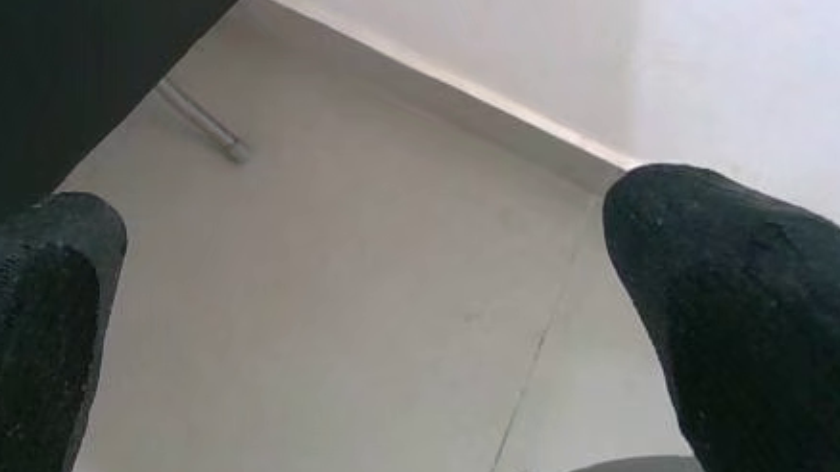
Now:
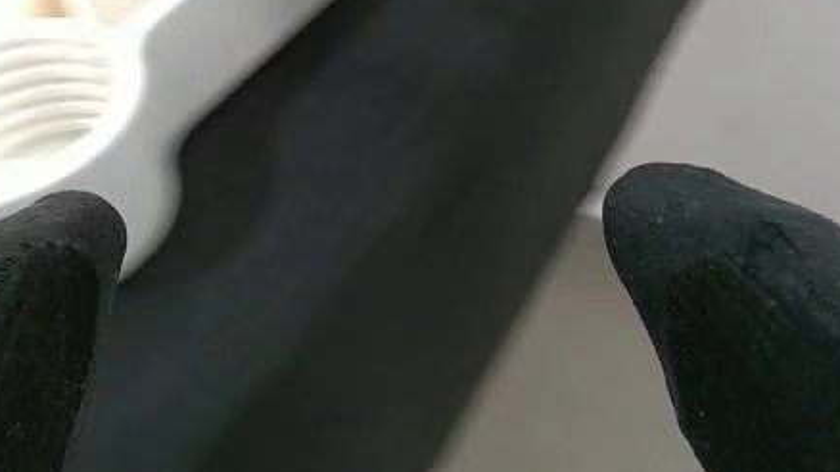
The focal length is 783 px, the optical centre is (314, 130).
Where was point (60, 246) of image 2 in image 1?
on the gripper
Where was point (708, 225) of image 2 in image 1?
on the gripper
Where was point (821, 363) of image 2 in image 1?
on the gripper
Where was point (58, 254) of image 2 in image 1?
on the gripper
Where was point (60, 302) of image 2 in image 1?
on the gripper
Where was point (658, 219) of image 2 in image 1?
on the gripper
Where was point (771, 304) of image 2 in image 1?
on the gripper
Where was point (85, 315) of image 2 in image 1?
on the gripper
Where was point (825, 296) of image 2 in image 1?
on the gripper
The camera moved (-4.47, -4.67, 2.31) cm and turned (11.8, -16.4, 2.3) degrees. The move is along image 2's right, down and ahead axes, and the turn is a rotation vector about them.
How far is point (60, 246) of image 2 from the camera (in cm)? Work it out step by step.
In image 1: it moves with the camera, so can't triangulate
Depth ≈ 8.3 cm
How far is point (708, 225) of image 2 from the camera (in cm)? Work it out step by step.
In image 1: it moves with the camera, so can't triangulate
Depth ≈ 8.1 cm
